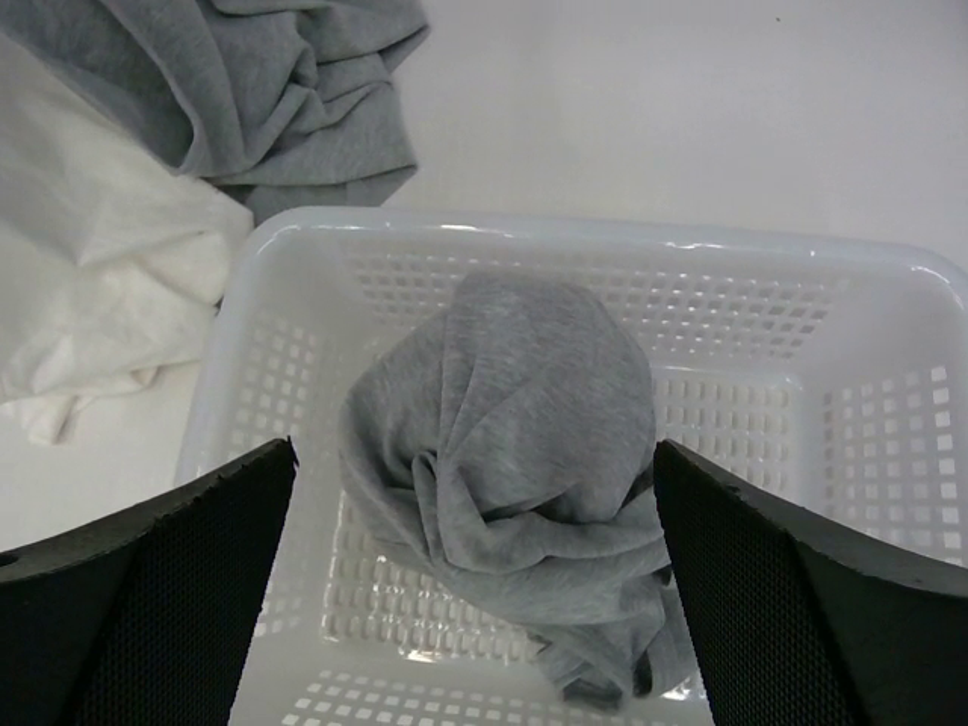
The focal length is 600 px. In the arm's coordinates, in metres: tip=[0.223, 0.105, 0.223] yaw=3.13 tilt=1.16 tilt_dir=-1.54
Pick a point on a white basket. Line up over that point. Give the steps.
White basket: at (808, 356)
Going straight down, the gripper lands at: (494, 481)
Offset right in the picture ≈ 0.169 m
Offset up in the picture ≈ 0.077 m
Picture right, in the arm's axes = (cos(yaw), sin(yaw)) = (cos(3.13), sin(3.13)) = (-1.000, 0.012)
Picture up, in the arm's axes = (-sin(yaw), cos(yaw)) = (-0.012, -1.000)
Move = offset right · picture right + offset up · picture up = 0.169 · (-1.000, 0.012) + 0.077 · (-0.012, -1.000) = (-0.170, -0.075) m
Goal = tip + move = (0.223, 0.105) + (-0.170, -0.075) = (0.053, 0.030) m
Distance to move = √((-0.170)² + (-0.075)²) = 0.186 m
Lined up to begin with (within 0.02 m)? 0.186 ≥ 0.02, so no
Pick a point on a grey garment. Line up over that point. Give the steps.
Grey garment: at (499, 434)
Going straight down, the gripper lands at: (494, 481)
Offset right in the picture ≈ 0.002 m
Offset up in the picture ≈ 0.018 m
Picture right, in the arm's axes = (cos(yaw), sin(yaw)) = (cos(3.13), sin(3.13)) = (-1.000, 0.012)
Picture up, in the arm's axes = (-sin(yaw), cos(yaw)) = (-0.012, -1.000)
Move = offset right · picture right + offset up · picture up = 0.002 · (-1.000, 0.012) + 0.018 · (-0.012, -1.000) = (-0.002, -0.018) m
Goal = tip + move = (0.223, 0.105) + (-0.002, -0.018) = (0.221, 0.087) m
Distance to move = √((-0.002)² + (-0.018)²) = 0.018 m
Lined up to begin with (within 0.02 m)? 0.018 < 0.02, so yes
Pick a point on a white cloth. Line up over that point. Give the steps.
White cloth: at (118, 248)
Going straight down, the gripper lands at: (494, 481)
Offset right in the picture ≈ -0.226 m
Offset up in the picture ≈ 0.141 m
Picture right, in the arm's axes = (cos(yaw), sin(yaw)) = (cos(3.13), sin(3.13)) = (-1.000, 0.012)
Picture up, in the arm's axes = (-sin(yaw), cos(yaw)) = (-0.012, -1.000)
Move = offset right · picture right + offset up · picture up = -0.226 · (-1.000, 0.012) + 0.141 · (-0.012, -1.000) = (0.224, -0.144) m
Goal = tip + move = (0.223, 0.105) + (0.224, -0.144) = (0.447, -0.039) m
Distance to move = √(0.224² + (-0.144)²) = 0.266 m
Lined up to begin with (within 0.02 m)? 0.266 ≥ 0.02, so no
